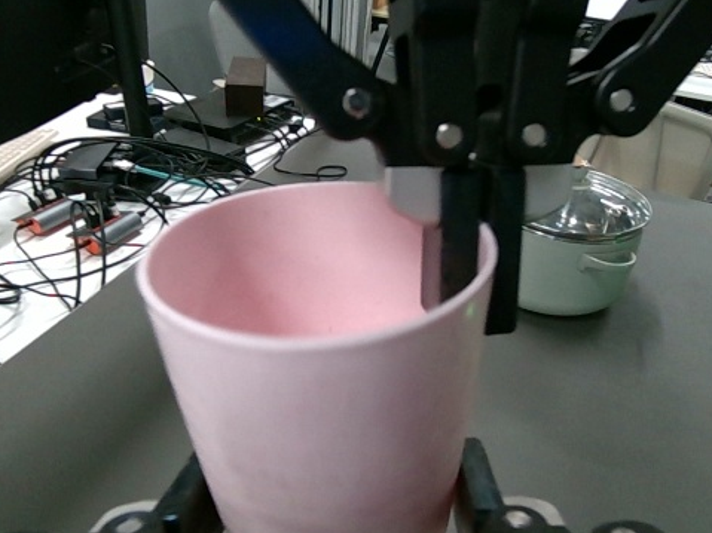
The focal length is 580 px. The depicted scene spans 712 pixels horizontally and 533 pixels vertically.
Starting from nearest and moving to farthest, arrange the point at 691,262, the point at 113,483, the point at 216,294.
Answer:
the point at 216,294, the point at 113,483, the point at 691,262

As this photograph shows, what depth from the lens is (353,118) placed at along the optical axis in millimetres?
116

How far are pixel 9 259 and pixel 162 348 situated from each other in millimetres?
875

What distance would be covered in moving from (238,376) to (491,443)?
0.572 meters

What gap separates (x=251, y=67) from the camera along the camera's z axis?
130.1cm

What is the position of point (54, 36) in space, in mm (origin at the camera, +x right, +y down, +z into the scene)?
(-455, -348, 885)

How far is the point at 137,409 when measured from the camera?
2.034 feet

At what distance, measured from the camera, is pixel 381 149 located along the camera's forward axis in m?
0.121

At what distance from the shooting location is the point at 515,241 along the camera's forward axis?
0.125 metres

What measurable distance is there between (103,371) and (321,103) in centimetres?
63.2

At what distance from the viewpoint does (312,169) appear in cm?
115.0

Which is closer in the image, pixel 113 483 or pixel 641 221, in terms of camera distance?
pixel 113 483

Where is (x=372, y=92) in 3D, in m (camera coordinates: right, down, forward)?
(0.003, -0.035, 0.115)

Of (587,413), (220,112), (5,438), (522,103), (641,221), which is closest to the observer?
(522,103)

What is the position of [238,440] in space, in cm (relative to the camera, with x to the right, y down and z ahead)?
(-2.0, 2.9, 9.8)

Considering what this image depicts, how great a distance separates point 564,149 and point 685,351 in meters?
0.766

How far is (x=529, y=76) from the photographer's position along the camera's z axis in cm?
11.3

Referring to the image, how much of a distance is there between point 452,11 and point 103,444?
0.591 meters

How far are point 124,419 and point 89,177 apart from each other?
1.714 feet

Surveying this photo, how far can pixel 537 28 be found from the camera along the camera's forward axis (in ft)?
0.358

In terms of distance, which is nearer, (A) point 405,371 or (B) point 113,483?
(A) point 405,371

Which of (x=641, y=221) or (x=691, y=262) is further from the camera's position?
(x=691, y=262)

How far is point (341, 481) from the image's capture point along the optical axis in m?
0.100
